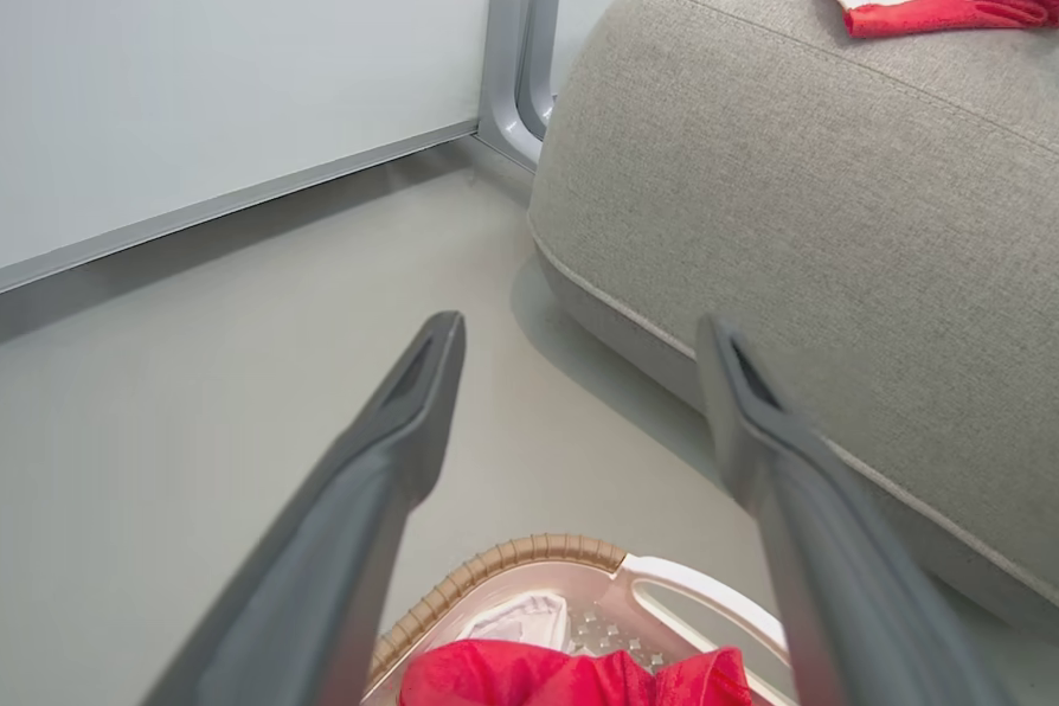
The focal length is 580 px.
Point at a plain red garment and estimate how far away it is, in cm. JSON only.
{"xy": [492, 694], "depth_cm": 22.1}
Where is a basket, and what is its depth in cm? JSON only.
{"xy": [576, 566], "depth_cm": 26.3}
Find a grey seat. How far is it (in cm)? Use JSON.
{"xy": [992, 217], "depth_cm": 28.2}
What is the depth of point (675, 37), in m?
0.349
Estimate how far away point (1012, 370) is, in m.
0.295
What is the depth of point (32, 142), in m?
0.363
